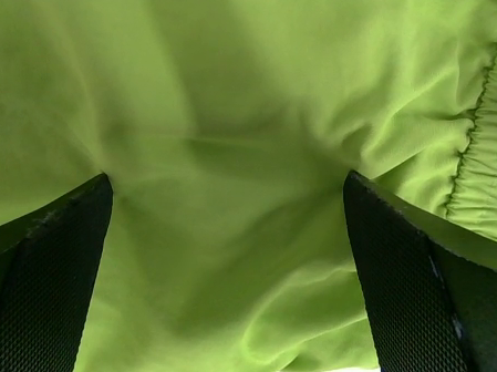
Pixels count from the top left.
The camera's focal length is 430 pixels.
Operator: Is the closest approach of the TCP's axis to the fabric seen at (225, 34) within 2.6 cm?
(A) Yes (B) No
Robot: B
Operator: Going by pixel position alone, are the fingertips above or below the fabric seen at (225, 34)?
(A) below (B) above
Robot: A
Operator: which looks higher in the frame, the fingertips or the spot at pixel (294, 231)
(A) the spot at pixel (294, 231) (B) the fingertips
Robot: B
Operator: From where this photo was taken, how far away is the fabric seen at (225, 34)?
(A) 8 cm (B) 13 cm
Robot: B
